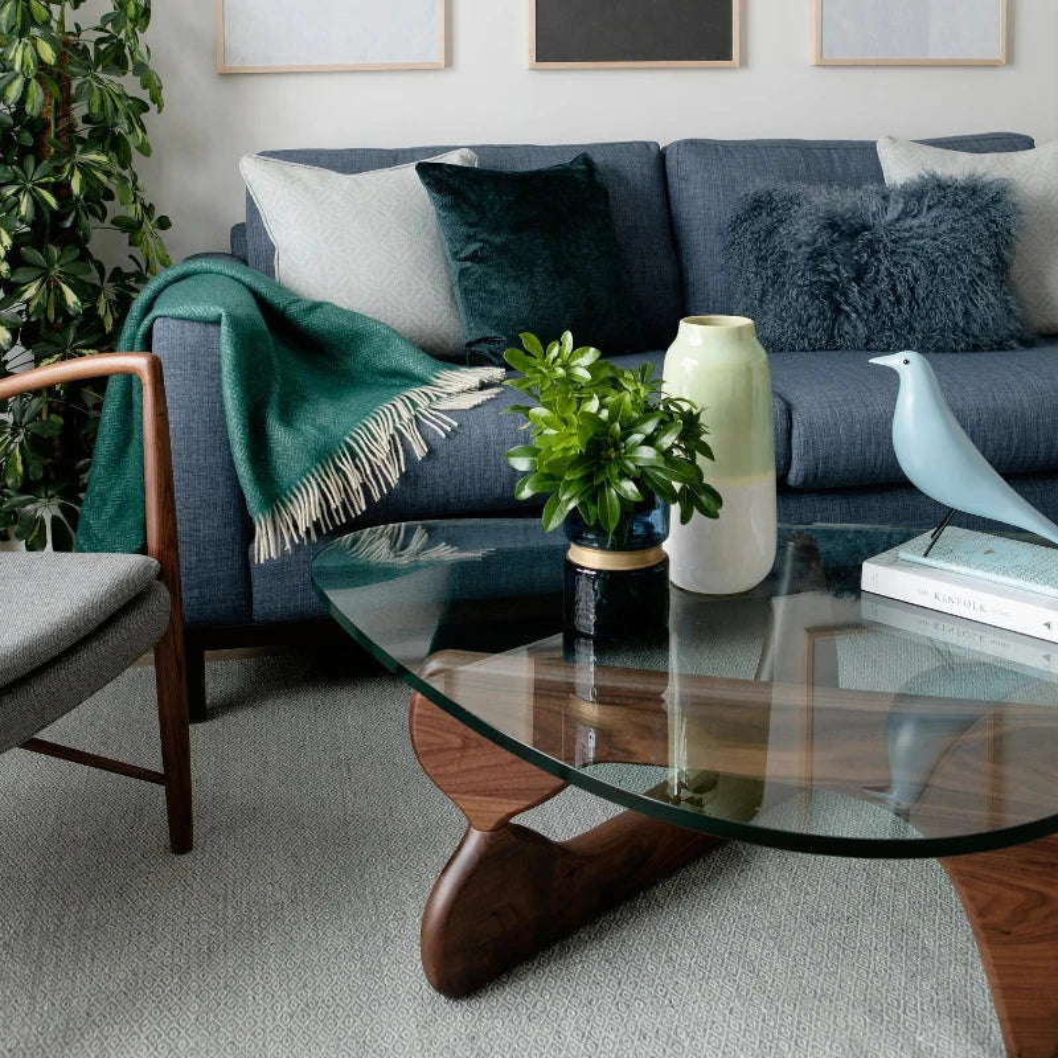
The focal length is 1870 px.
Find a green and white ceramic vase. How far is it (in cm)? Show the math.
Pixel: (735, 448)
Endpoints: (722, 316), (728, 594)
Span in pixels = √((728 − 722)² + (594 − 316)²) = 278 px
True span ≈ 36.2 cm
Depth = focal length × true span / span in pixels = 1870 × 36.2 / 278 = 243.5 cm
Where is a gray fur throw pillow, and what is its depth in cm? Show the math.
Pixel: (880, 266)
Endpoints: (729, 263), (1009, 269)
Span in pixels = √((1009 − 729)² + (269 − 263)²) = 280 px
True span ≈ 52.9 cm
Depth = focal length × true span / span in pixels = 1870 × 52.9 / 280 = 353.3 cm
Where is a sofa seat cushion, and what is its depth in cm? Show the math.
Pixel: (443, 495)
Endpoints: (253, 579), (782, 400)
Span in pixels = √((782 − 253)² + (579 − 400)²) = 558 px
True span ≈ 90.7 cm
Depth = focal length × true span / span in pixels = 1870 × 90.7 / 558 = 304.0 cm
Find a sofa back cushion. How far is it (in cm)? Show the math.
Pixel: (622, 189)
Endpoints: (267, 152), (669, 232)
Span in pixels = √((669 − 267)² + (232 − 152)²) = 410 px
True span ≈ 82.1 cm
Depth = focal length × true span / span in pixels = 1870 × 82.1 / 410 = 374.5 cm
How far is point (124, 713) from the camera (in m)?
3.108
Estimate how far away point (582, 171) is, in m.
3.603
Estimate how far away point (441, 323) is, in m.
3.465
